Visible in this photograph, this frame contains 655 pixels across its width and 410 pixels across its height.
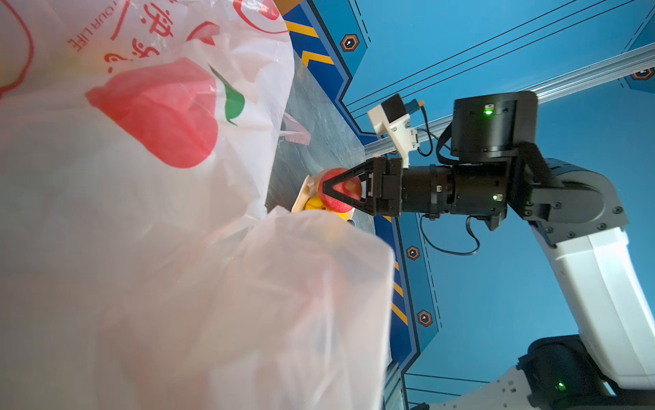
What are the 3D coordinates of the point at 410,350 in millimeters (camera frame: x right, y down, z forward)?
(297, 454, 747)

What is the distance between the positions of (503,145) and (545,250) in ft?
0.392

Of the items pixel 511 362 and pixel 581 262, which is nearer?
pixel 581 262

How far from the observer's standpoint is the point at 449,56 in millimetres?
614

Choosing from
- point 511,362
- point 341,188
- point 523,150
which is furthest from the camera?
point 511,362

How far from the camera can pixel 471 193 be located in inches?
10.16

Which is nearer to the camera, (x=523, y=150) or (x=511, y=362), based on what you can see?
(x=523, y=150)

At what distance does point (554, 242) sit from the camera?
0.768ft

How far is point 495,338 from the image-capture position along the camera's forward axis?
0.659m

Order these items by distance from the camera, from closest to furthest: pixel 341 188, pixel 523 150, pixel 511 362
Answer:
1. pixel 523 150
2. pixel 341 188
3. pixel 511 362

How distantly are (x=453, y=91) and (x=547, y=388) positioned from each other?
2.324 feet

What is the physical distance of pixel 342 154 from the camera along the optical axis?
0.677 meters

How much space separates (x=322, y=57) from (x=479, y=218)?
0.518 meters

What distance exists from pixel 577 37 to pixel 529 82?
0.129 meters

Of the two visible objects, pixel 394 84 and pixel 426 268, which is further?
pixel 426 268

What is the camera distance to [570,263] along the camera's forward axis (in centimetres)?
23.7

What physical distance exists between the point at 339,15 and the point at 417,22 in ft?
0.609

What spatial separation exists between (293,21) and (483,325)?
35.87 inches

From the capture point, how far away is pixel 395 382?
692 millimetres

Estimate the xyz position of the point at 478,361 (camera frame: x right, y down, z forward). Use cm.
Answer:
(46.2, 43.2, 66.3)

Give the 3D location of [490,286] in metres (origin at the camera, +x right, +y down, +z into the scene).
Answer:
(0.518, 0.239, 0.693)

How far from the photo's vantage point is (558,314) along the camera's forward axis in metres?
0.612

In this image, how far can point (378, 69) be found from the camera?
0.637 m
